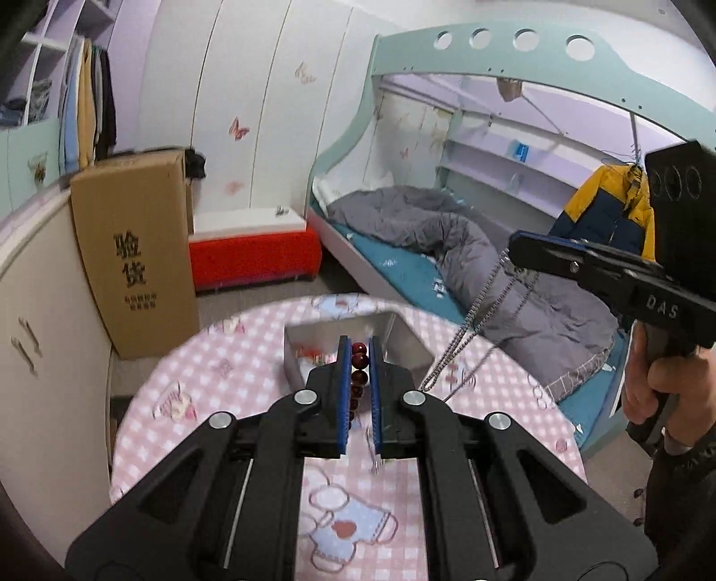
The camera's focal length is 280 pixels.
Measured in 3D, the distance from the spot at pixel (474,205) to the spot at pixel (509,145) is 23.2 inches.
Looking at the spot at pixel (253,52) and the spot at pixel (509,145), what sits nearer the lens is the spot at pixel (253,52).
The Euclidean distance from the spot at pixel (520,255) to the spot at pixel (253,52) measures 65.3 inches.
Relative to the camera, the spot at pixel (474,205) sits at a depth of 79.9 inches.
